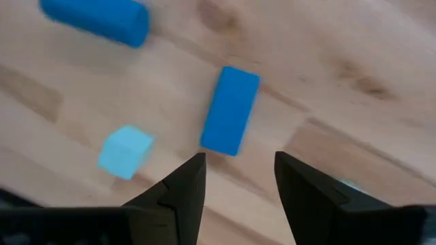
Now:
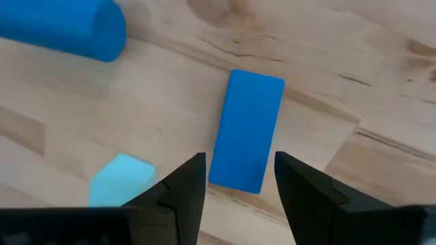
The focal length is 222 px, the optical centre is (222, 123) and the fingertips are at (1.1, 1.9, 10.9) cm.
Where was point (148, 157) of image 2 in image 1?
[149, 129]
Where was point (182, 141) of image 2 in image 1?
[178, 118]
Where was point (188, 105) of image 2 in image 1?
[186, 89]
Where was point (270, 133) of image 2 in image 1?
[246, 116]
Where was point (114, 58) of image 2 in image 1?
[138, 47]
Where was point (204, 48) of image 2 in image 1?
[204, 47]
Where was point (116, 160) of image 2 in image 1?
[122, 131]
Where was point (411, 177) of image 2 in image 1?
[345, 156]
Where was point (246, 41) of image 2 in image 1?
[235, 46]
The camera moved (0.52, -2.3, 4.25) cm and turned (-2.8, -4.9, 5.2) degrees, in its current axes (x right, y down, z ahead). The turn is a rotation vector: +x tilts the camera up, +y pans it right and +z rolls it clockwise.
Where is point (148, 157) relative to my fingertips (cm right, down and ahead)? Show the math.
Match in image 1: (149, 129)
Lens distortion: small
With the camera's turn undone = (149, 129) rotated by (2.8, 4.9, -5.2) degrees = (170, 124)
Disparity in y = 124 - 157 = -33 px
Pixels from centre = 124 - 123 = 1 px
Depth = (focal length * move down - pixels from centre * move ahead) / disparity = (222 * (-2.3) - 1 * 4.25) / (-33) = (-510.6 - 4.25) / (-33) = -514.85 / (-33) = 15.6 cm
Right of the camera = (x - centre x) * depth / focal length = (148 - 222) * 15.6 / 222 = -5.2 cm
Down from the camera = (y - centre y) * depth / focal length = (157 - 123) * 15.6 / 222 = 2.4 cm
Offset = (right, down, depth) - fingertips = (-5.2, 2.4, 15.6) - (1.1, 1.9, 10.9) = (-6.3, 0.5, 4.7) cm
Between the fingers? no
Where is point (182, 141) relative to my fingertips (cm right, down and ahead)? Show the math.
Match in image 1: (178, 118)
Lens distortion: small
With the camera's turn undone = (178, 118) rotated by (2.8, 4.9, -5.2) degrees = (197, 110)
Disparity in y = 110 - 141 = -31 px
Pixels from centre = 110 - 123 = -13 px
Depth = (focal length * move down - pixels from centre * move ahead) / disparity = (222 * (-2.3) - (-13) * 4.25) / (-31) = (-510.6 - (-55.25)) / (-31) = -455.35 / (-31) = 14.7 cm
Right of the camera = (x - centre x) * depth / focal length = (182 - 222) * 14.7 / 222 = -2.6 cm
Down from the camera = (y - centre y) * depth / focal length = (141 - 123) * 14.7 / 222 = 1.2 cm
Offset = (right, down, depth) - fingertips = (-2.6, 1.2, 14.7) - (1.1, 1.9, 10.9) = (-3.7, -0.7, 3.8) cm
Between the fingers? no
